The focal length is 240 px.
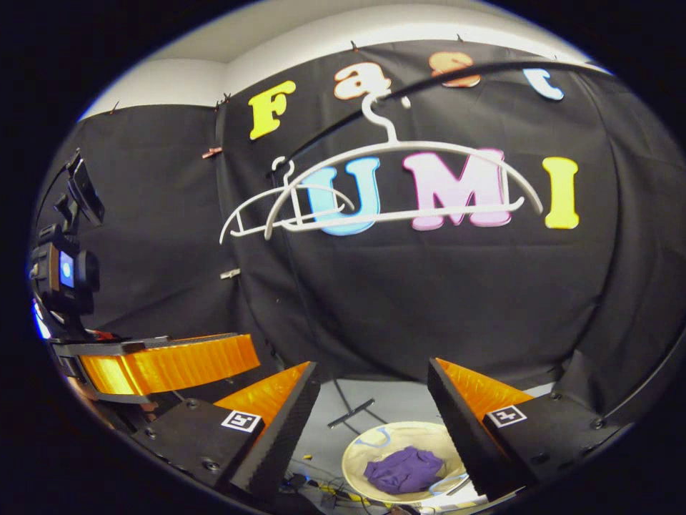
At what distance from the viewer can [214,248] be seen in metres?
0.982

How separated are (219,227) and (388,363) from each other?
1.124 m

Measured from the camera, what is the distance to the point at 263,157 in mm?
876

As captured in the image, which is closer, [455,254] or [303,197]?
[455,254]

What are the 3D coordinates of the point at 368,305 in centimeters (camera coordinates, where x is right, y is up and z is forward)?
(10.4, -23.0, 93.8)

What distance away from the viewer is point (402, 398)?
913 mm

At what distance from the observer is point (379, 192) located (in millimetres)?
748

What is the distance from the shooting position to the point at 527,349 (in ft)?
2.224

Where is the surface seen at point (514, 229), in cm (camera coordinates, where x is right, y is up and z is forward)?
(55.2, 10.8, 59.0)

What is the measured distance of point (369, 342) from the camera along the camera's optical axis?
100.6cm

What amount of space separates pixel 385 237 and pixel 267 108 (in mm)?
855

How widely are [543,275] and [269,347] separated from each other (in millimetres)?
1442

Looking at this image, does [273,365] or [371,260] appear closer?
[371,260]

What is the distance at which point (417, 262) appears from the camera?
78.4 cm

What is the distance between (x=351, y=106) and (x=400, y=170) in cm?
35.0

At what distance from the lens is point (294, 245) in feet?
3.206

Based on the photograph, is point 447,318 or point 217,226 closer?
point 447,318
